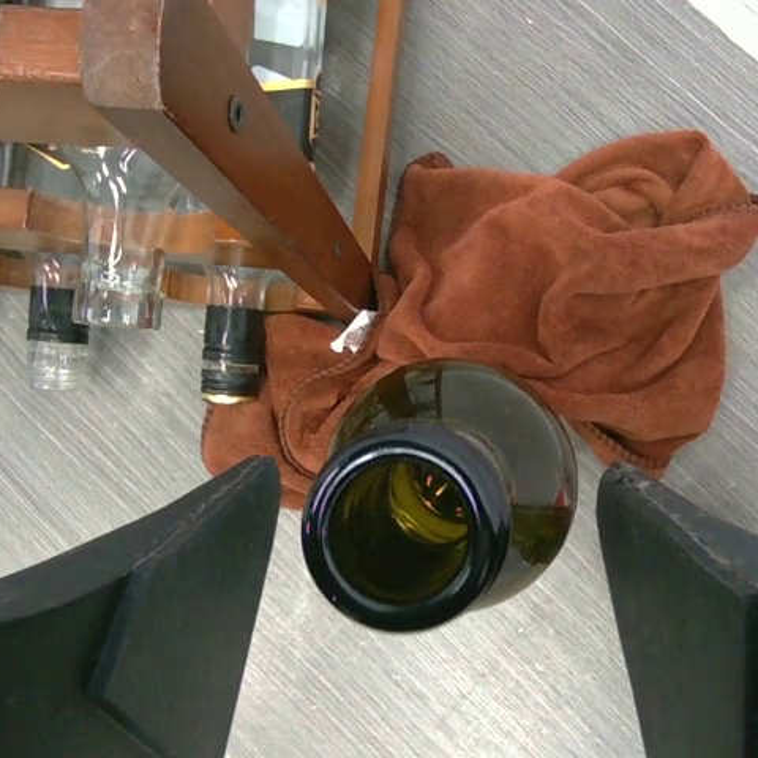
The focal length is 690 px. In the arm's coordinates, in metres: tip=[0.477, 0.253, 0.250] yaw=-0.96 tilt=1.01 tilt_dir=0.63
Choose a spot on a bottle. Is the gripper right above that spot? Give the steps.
Bottle: at (490, 496)
Going straight down, the gripper lands at: (432, 470)
Error right in the image ≈ 0.010 m
Error up in the image ≈ -0.005 m
Image right, in the arm's axes = (cos(yaw), sin(yaw)) = (cos(-0.96), sin(-0.96)) = (0.574, -0.819)
Image up, in the arm's axes = (-sin(yaw), cos(yaw)) = (0.819, 0.574)
Move = error right × image right + error up × image up = 0.010 × (0.574, -0.819) + (-0.005) × (0.819, 0.574) = (0.002, -0.011) m
New position = tip + move = (0.477, 0.253) + (0.002, -0.011) = (0.479, 0.242) m
Length of the move = √(0.002² + (-0.011)²) = 0.011 m
Lined up (within 0.02 m)? 0.011 < 0.02, so yes
